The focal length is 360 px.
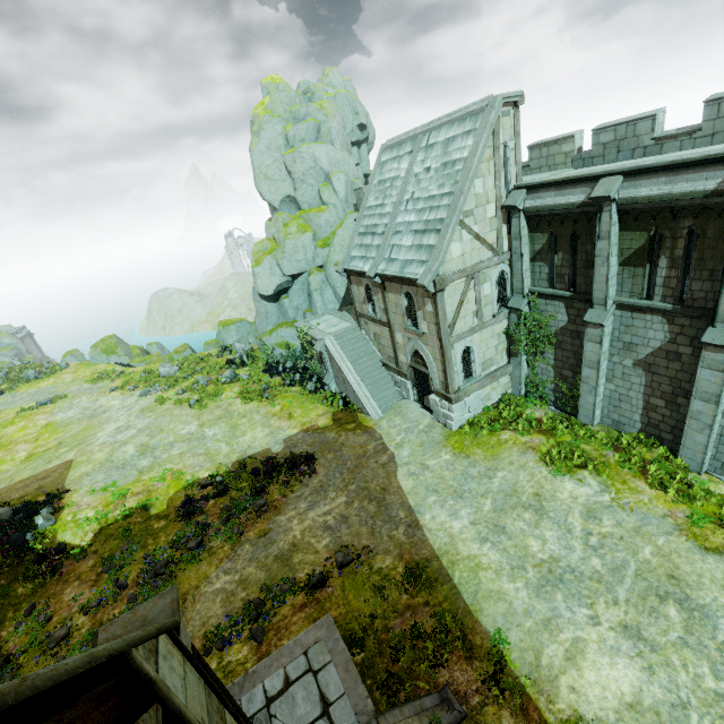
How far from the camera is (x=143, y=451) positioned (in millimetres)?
20891

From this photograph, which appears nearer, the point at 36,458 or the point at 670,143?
the point at 670,143

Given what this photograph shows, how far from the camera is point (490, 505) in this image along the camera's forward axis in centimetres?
1361

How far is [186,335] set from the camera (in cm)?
7156

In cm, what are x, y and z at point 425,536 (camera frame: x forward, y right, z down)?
(1314, 232, 634)

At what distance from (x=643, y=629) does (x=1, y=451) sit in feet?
115

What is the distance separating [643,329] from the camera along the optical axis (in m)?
13.2

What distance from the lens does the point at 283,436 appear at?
68.5 feet

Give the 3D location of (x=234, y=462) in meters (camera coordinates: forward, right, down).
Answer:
(20.02, -7.04, 5.54)

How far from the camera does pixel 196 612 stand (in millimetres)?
12414

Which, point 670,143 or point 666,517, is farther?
point 670,143

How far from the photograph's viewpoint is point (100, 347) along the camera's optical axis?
3931cm

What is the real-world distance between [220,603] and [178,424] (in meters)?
13.1

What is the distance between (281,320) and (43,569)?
68.3 ft

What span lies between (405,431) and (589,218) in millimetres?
12049

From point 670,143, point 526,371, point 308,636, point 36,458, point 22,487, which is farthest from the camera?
point 36,458

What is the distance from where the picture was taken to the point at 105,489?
18406mm

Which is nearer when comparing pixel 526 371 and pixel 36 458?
pixel 526 371

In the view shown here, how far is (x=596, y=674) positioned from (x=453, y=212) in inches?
582

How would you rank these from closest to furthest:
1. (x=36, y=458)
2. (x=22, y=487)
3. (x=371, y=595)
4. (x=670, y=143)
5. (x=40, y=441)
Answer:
(x=371, y=595) → (x=670, y=143) → (x=22, y=487) → (x=36, y=458) → (x=40, y=441)

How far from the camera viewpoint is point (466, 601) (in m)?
10.8

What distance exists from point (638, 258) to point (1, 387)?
174 feet

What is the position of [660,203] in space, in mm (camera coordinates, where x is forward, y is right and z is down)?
(11266, 9277, -4946)
